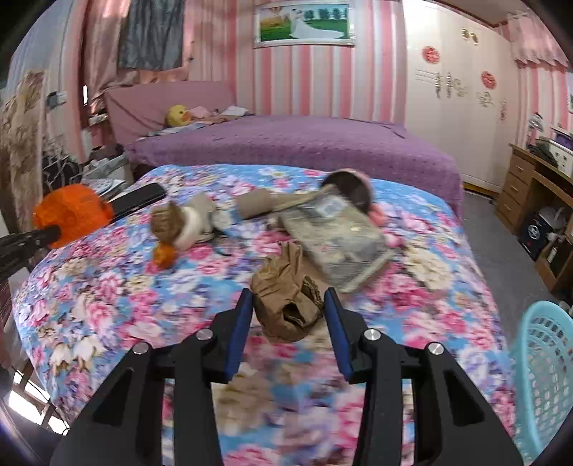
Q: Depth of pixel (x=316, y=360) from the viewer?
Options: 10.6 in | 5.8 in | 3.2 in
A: 5.8 in
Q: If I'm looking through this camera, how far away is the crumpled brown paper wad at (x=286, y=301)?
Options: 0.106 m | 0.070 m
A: 0.106 m
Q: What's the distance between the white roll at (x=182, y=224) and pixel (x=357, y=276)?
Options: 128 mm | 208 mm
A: 208 mm
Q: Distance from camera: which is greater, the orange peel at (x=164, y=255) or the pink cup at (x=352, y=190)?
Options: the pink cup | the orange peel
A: the pink cup
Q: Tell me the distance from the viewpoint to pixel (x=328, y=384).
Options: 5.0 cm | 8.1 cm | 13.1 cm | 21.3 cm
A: 13.1 cm
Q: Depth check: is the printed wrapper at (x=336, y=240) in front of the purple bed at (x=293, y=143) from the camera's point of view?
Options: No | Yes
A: Yes
